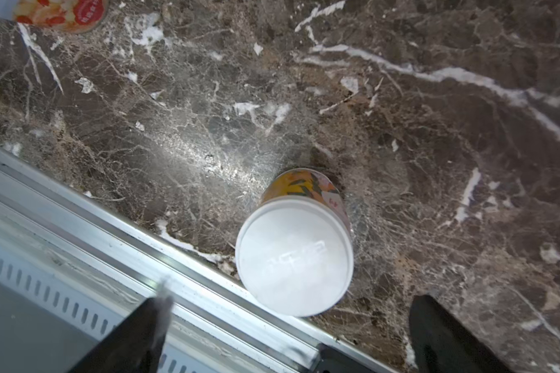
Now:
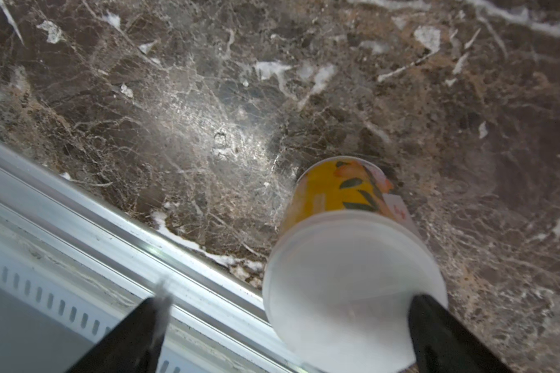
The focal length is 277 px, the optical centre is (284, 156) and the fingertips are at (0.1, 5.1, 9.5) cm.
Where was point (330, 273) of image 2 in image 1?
[279, 237]
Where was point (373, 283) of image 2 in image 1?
[307, 241]
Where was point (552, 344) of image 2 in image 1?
[471, 312]
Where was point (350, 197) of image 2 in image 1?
[293, 189]
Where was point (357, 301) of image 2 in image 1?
[298, 255]
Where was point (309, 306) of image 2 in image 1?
[267, 260]
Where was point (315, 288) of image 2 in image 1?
[270, 248]
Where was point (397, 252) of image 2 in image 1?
[322, 221]
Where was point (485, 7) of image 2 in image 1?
[384, 64]
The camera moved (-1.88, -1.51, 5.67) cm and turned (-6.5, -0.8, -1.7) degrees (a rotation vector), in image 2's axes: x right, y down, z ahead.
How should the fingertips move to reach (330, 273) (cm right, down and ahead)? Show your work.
In image 1: (279, 237)
Lens distortion: small
Corrected for the turn = (279, 237) rotated by (6.5, 0.8, 1.7) degrees = (281, 204)
Parallax in y = 204 − 273 = -69 px
Pixels from centre = 204 − 156 = 48 px
Depth = (focal length × move down − pixels from centre × move ahead) ÷ parallax = (277 × (-1.51) − 48 × 5.67) ÷ (-69) = (-418.27 − 272.16) ÷ (-69) = -690.43 ÷ (-69) = 10.0 cm
Right of the camera ≈ 1.7 cm
Down from the camera ≈ 3.9 cm
From the fingertips = (right, down, depth) − fingertips = (1.7, 3.9, 10.0) − (0.1, 5.1, 9.5) = (1.6, -1.2, 0.5) cm
Between the fingers? maybe
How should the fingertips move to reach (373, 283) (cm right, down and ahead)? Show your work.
In image 1: (307, 241)
Lens distortion: small
Corrected for the turn = (307, 241) rotated by (6.5, 0.8, 1.7) degrees = (308, 208)
Parallax in y = 208 − 283 = -75 px
Pixels from centre = 208 − 156 = 52 px
Depth = (focal length × move down − pixels from centre × move ahead) ÷ parallax = (277 × (-1.51) − 52 × 5.67) ÷ (-75) = (-418.27 − 294.84) ÷ (-75) = -713.11 ÷ (-75) = 9.5 cm
Right of the camera ≈ 3.1 cm
Down from the camera ≈ 4.1 cm
From the fingertips = (right, down, depth) − fingertips = (3.1, 4.1, 9.5) − (0.1, 5.1, 9.5) = (3.0, -1.0, 0.0) cm
Between the fingers? maybe
